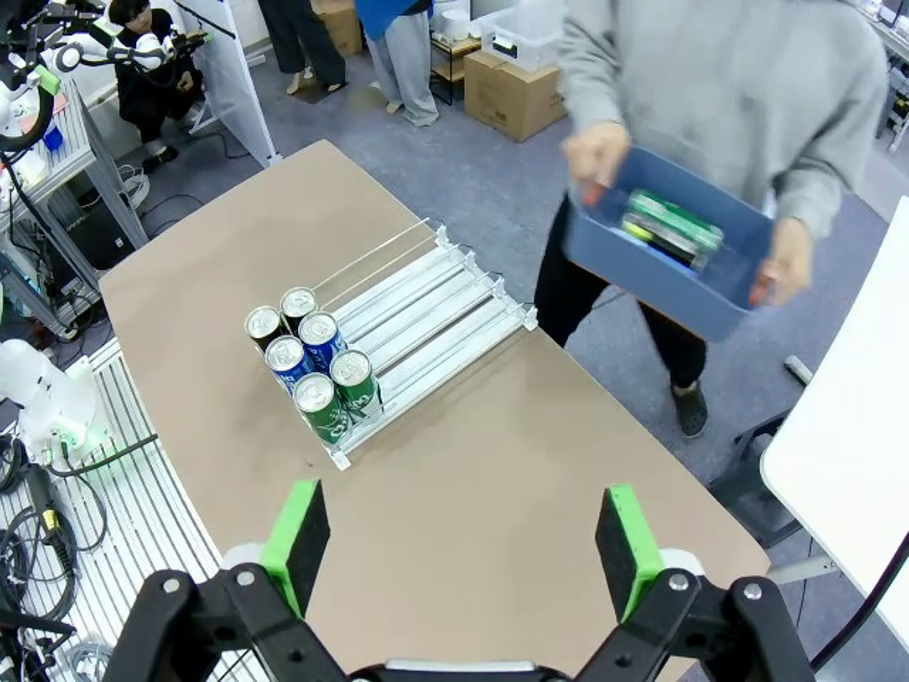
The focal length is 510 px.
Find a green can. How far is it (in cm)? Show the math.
Location: (317, 401)
Edges: (305, 417), (338, 400)
Size in pixels = √((338 − 305)² + (417 − 400)²) = 37 px
True size ≈ 4.6 cm
Depth = focal length × true size ÷ size in pixels = 510 × 4.6 ÷ 37 = 63.4 cm
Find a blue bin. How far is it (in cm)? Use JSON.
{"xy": [708, 301], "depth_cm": 58.3}
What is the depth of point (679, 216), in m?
0.64
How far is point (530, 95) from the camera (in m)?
2.12
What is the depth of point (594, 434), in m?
0.72
